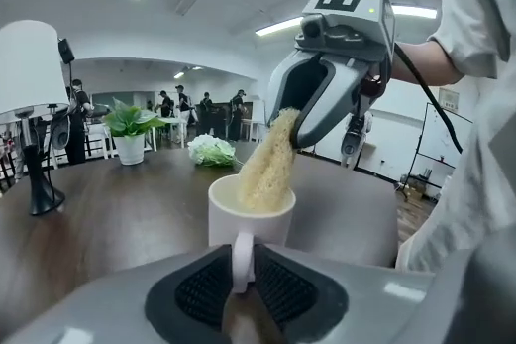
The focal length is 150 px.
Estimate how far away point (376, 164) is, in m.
2.69
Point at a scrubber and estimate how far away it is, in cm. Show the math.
Location: (271, 168)
Edges: (248, 158), (292, 162)
Span in the image = sqrt((292 - 248)**2 + (162 - 158)**2) = 44 px
Physical span ~ 3.9 cm
Depth = focal length * physical span / span in the image = 150 * 3.9 / 44 = 13.3 cm
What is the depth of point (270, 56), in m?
3.93
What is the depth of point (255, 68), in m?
4.25
